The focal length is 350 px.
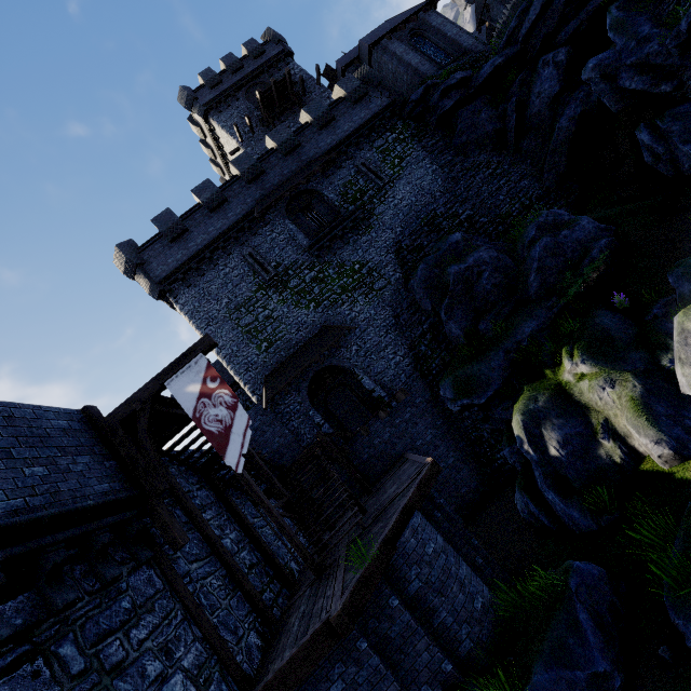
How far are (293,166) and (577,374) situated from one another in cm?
1965

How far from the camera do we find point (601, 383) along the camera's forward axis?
390 inches

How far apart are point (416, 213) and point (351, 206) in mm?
4006

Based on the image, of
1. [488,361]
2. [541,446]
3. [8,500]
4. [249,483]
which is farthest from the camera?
[488,361]

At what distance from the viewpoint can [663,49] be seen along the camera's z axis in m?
13.0

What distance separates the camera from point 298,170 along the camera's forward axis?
71.7ft

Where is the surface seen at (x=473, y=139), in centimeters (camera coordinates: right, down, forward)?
(803, -1291, 2169)

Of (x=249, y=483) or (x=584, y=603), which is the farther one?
(x=249, y=483)

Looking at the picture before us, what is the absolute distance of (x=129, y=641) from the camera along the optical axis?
5.56 metres

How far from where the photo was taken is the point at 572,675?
558 cm

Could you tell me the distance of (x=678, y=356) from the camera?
19.6ft

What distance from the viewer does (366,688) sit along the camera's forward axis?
21.8ft

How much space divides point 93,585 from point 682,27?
2166 cm

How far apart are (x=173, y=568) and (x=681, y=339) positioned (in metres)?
10.8

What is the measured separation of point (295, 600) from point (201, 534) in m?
3.24

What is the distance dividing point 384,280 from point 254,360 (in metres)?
8.70

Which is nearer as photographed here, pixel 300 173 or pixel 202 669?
pixel 202 669

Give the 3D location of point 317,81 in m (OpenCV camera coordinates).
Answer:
(-2.49, -23.89, 31.27)

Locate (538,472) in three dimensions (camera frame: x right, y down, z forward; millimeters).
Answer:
(5643, 3715, 10117)

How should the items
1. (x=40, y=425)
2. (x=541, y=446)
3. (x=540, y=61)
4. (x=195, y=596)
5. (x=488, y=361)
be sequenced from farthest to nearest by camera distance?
(x=540, y=61) > (x=488, y=361) > (x=541, y=446) > (x=195, y=596) > (x=40, y=425)

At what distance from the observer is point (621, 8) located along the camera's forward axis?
15.2 metres

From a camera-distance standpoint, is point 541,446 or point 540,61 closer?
point 541,446

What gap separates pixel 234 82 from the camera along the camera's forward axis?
31.3 meters
